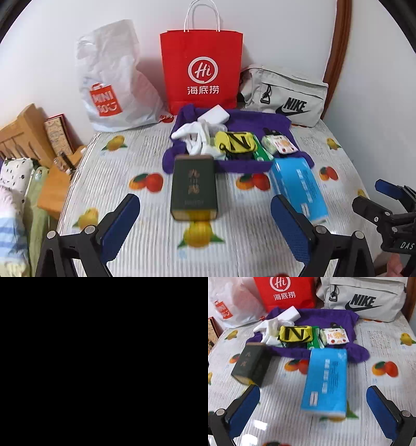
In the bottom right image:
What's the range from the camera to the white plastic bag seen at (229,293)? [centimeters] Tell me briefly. The depth is 36.0 cm.
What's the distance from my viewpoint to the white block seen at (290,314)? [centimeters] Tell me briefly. The camera is 43.2 cm from the white block seen at (290,314).
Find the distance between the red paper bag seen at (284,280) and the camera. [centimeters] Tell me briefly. 39.4 cm.
